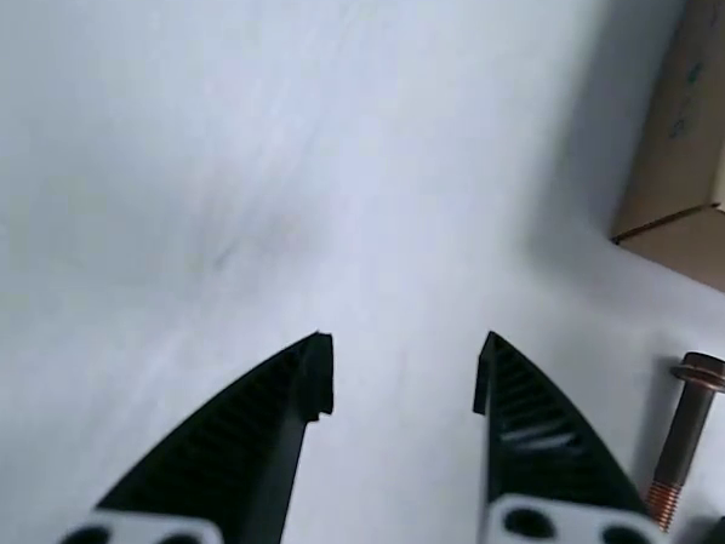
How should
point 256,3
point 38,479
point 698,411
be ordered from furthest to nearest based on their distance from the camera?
point 256,3, point 698,411, point 38,479

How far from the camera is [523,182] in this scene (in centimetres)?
21.8

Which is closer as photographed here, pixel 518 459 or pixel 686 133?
pixel 518 459

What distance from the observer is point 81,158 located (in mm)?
199

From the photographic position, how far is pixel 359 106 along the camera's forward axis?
21.6 cm

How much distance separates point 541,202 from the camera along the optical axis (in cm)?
21.7

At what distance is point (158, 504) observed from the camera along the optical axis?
82mm

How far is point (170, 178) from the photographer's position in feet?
0.660

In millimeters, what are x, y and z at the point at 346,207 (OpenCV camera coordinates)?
(-6, -24, 207)

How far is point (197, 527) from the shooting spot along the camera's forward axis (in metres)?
0.074

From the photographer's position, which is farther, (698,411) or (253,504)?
(698,411)

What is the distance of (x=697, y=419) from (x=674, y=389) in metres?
0.014

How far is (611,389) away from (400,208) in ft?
0.339

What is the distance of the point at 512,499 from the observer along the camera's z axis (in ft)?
0.263

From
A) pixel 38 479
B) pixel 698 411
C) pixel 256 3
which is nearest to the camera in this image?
pixel 38 479

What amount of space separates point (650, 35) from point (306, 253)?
0.588ft

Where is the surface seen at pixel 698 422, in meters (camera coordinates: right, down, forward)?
(0.120, 0.054, 0.197)

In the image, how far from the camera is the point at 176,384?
18.6 cm

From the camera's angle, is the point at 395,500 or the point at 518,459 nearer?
the point at 518,459

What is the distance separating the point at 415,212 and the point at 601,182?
0.257 feet

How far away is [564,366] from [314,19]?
167 millimetres

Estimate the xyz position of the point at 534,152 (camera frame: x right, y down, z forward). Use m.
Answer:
(0.069, -0.048, 0.221)

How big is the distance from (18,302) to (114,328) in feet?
0.109
